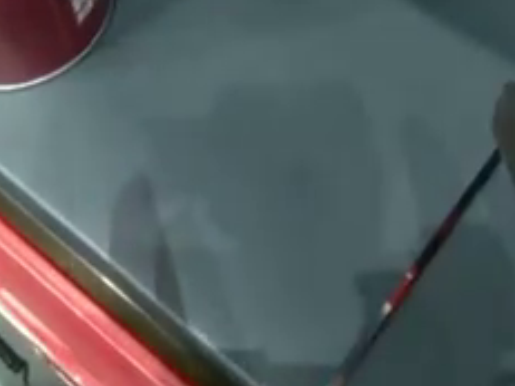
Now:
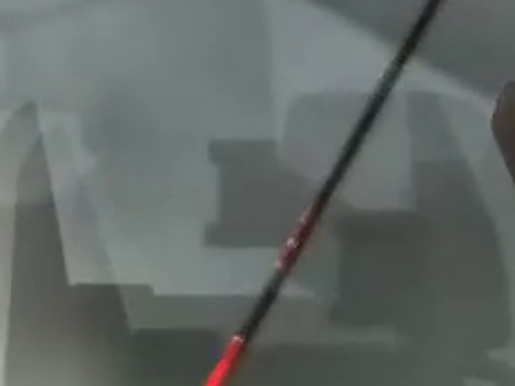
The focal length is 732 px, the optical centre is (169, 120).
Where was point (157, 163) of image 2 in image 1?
[336, 152]
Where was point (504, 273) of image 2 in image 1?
out of view
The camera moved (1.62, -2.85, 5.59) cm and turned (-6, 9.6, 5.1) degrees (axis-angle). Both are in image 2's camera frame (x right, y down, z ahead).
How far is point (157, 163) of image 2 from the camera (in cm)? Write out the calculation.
Same point in image 1: (336, 152)
Lens distortion: small
Without the rotation = (336, 152) rotated by (6, -9.6, -5.1) degrees = (210, 66)
Shift in y = 66 − 163 = -97 px
Pixels from centre = 66 − 120 = -54 px
Depth = (focal length × move down − pixels from centre × move ahead) / shift = (732 × (-2.85) − (-54) × 5.59) / (-97) = (-2086.2 − (-301.86)) / (-97) = -1784.34 / (-97) = 18.4 cm
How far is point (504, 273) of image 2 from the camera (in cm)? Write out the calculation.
Same point in image 1: out of view, so can't triangulate
Estimated depth ≈ 17.7 cm
